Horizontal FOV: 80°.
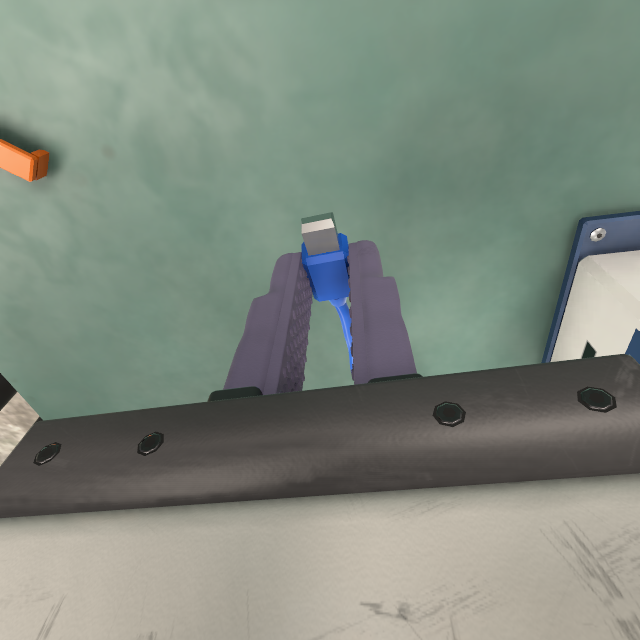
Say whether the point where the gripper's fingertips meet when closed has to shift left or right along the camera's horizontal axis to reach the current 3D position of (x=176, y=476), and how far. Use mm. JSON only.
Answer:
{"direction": "left", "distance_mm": 26}

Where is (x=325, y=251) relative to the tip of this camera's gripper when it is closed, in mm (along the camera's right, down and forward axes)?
(-2, -5, -11)

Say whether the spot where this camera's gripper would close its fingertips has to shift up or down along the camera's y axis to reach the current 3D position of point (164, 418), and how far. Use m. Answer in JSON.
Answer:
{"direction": "down", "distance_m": 0.038}

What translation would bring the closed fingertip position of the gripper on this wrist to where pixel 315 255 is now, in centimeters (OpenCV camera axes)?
(-0.6, -0.4, -1.0)

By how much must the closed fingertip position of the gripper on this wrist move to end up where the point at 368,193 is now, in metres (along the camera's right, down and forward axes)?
(0.023, -0.051, 0.061)

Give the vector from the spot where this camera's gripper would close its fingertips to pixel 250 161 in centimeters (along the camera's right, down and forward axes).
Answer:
(-4.1, -6.5, 5.4)

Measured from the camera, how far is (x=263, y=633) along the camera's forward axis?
0.040m

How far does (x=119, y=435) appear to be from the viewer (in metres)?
0.069

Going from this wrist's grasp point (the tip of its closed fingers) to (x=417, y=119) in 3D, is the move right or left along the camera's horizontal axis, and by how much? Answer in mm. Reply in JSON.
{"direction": "right", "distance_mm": 45}

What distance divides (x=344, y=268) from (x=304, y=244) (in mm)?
18

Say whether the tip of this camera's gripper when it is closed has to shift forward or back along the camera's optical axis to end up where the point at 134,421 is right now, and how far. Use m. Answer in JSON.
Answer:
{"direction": "back", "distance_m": 0.080}

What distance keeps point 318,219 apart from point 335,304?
45 millimetres

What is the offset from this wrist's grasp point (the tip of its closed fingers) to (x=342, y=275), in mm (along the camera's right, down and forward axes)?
(5, 3, -4)

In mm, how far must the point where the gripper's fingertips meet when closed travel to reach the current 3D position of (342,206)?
81

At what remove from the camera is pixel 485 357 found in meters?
0.282

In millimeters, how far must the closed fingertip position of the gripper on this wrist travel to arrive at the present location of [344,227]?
82

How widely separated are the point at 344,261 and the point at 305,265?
15mm

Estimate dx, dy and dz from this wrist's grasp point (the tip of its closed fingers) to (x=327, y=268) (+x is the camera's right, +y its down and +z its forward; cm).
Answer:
(-0.1, 0.1, -0.8)

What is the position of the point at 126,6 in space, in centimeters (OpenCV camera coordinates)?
(-8.5, -13.8, 16.8)

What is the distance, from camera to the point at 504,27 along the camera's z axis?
167 mm
